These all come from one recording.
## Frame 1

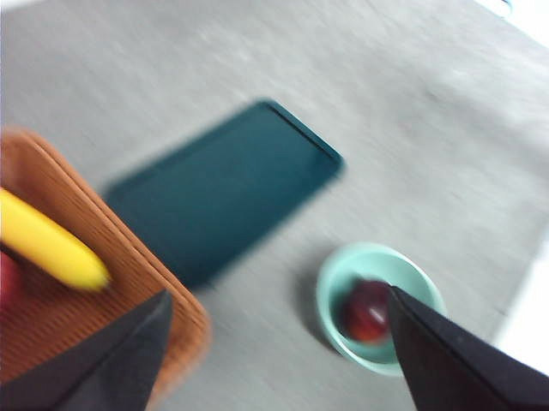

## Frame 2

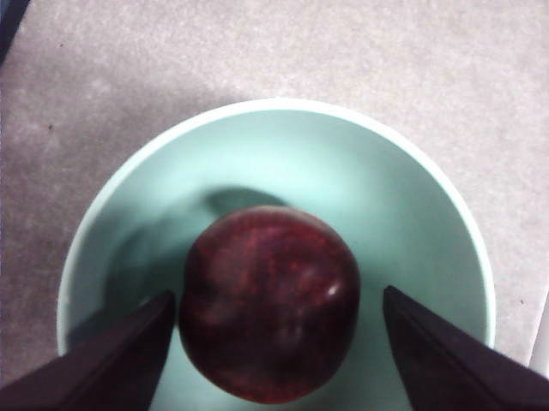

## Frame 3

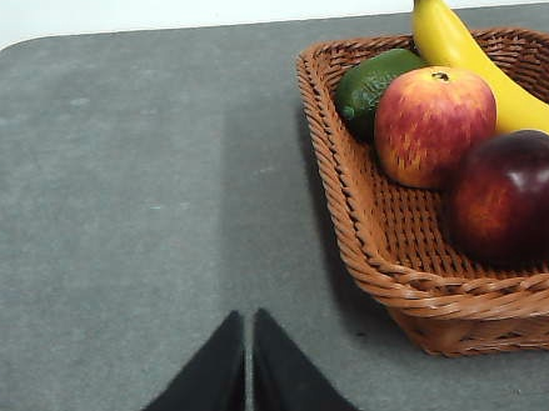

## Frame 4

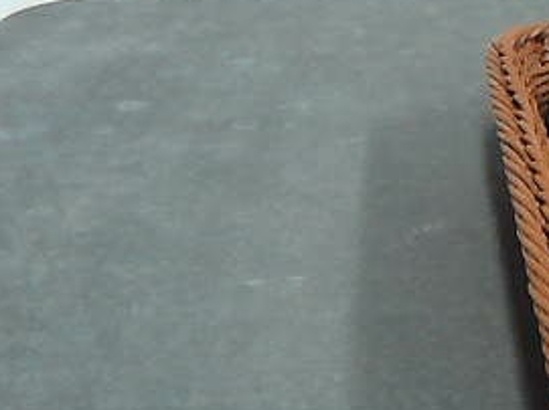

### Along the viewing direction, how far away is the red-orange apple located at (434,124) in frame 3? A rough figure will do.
Looks like 13 inches.

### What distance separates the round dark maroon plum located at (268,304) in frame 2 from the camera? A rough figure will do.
Somewhere near 4 inches.

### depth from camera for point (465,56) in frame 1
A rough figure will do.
I'd say 28 inches.

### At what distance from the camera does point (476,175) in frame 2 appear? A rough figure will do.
7 inches, roughly.

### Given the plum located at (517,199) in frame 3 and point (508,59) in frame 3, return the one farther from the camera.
Point (508,59) in frame 3 is more distant.

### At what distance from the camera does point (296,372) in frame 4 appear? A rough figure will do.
13 inches.

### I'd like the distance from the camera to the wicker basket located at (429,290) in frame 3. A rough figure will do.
Maybe 8 inches.

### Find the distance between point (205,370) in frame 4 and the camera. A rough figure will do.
Estimated at 13 inches.

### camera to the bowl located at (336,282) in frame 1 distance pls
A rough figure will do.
I'd estimate 16 inches.

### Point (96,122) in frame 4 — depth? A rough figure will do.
I'd estimate 21 inches.

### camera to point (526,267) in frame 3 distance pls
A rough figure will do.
Roughly 11 inches.

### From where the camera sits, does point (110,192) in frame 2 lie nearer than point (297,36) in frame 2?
yep

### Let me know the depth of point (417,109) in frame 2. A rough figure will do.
Around 7 inches.

